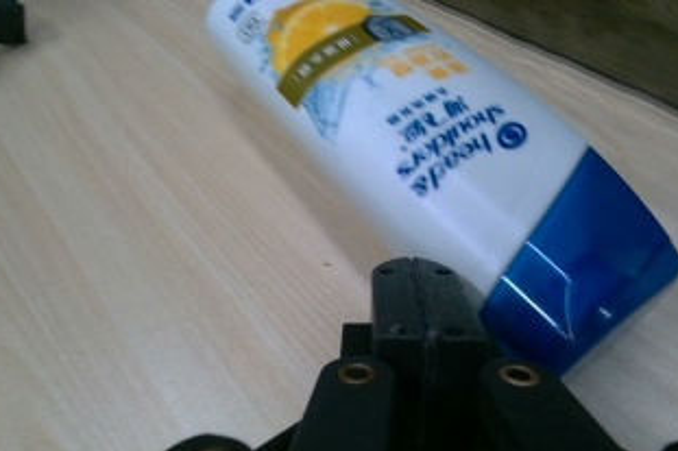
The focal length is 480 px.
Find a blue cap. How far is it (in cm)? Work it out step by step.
Pixel: (596, 260)
Opposite edges: (532, 231), (615, 324)
Size in pixels = sqrt((615 - 532)**2 + (324 - 231)**2) = 125 px
Physical size ~ 2.5 cm
Distance from the camera = focal length * physical size / size in pixels = 480 * 2.5 / 125 = 9.6 cm
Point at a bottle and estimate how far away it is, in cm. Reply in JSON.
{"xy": [487, 194], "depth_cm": 10.9}
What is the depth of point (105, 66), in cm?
22.1
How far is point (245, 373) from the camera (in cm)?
13.5
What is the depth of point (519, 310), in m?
0.10
